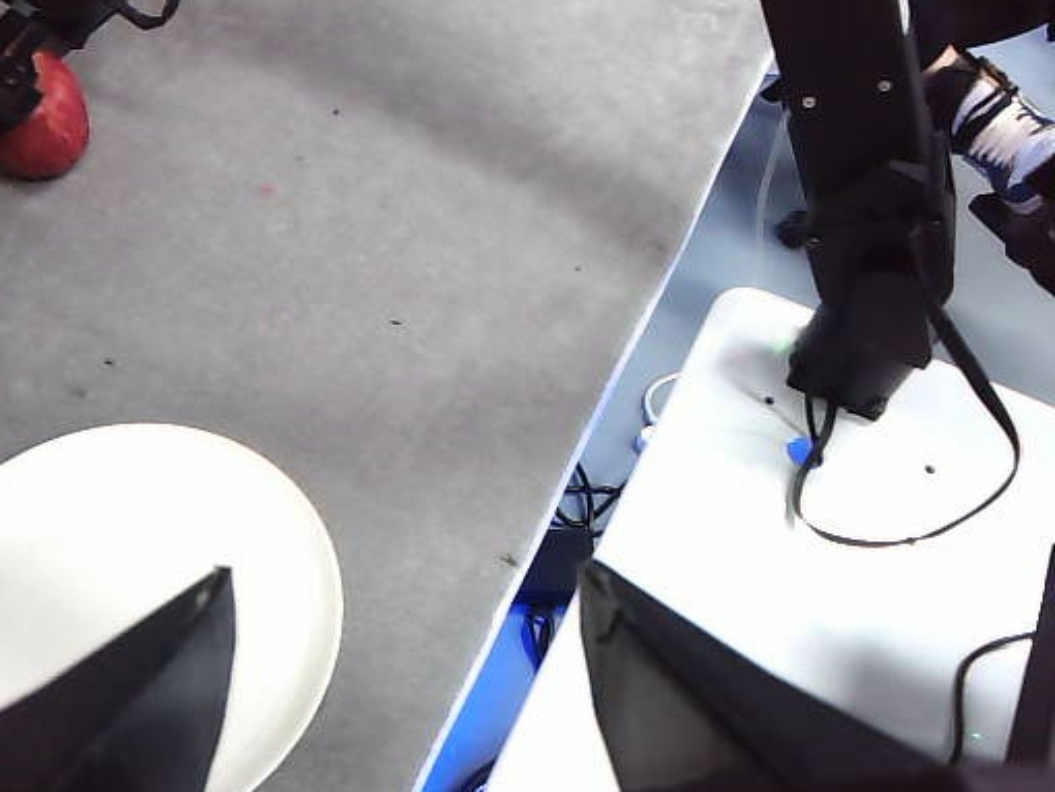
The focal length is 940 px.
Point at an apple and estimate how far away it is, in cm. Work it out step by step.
Pixel: (42, 145)
Endpoints: (20, 176), (73, 75)
Size in pixels = sqrt((73 - 20)**2 + (176 - 75)**2) = 114 px
Physical size ~ 7.0 cm
Distance = focal length * physical size / size in pixels = 940 * 7.0 / 114 = 57.7 cm
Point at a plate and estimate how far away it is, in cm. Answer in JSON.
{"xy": [100, 522], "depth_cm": 47.0}
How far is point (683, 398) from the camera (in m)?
0.539
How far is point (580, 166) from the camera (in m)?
0.646
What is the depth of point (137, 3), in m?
0.700
